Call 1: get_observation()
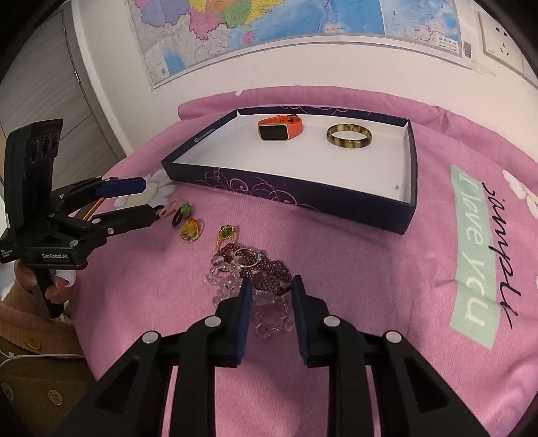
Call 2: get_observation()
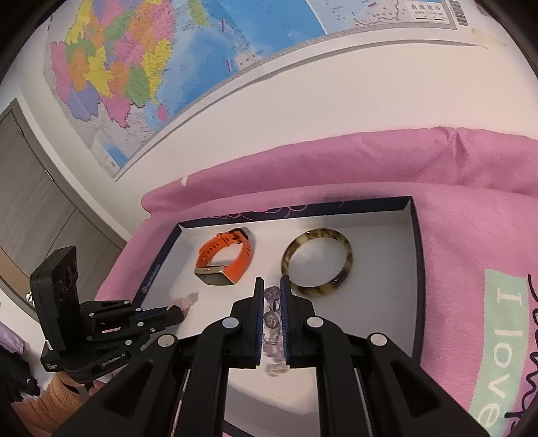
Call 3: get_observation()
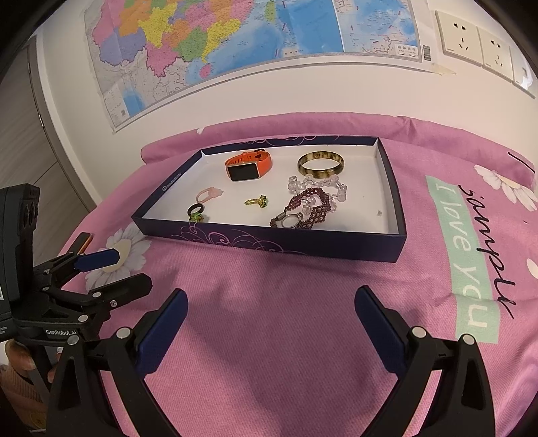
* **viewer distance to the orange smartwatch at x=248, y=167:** 10 inches.
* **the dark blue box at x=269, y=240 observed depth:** 6 inches.
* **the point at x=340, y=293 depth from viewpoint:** 5 inches.
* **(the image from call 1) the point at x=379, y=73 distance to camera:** 9 inches.
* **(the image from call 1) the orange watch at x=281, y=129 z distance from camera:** 10 inches.
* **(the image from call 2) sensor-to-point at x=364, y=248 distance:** 6 inches.
